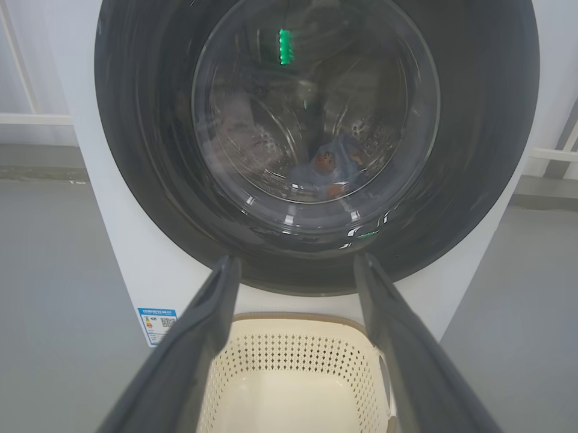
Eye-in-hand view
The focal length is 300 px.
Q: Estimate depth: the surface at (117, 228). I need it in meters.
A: 0.427m
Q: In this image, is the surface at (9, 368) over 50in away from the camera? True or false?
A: false
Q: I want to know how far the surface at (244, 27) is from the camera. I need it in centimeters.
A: 30.3cm
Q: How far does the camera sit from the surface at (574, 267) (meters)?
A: 0.862m
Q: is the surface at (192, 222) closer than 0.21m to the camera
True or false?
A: false
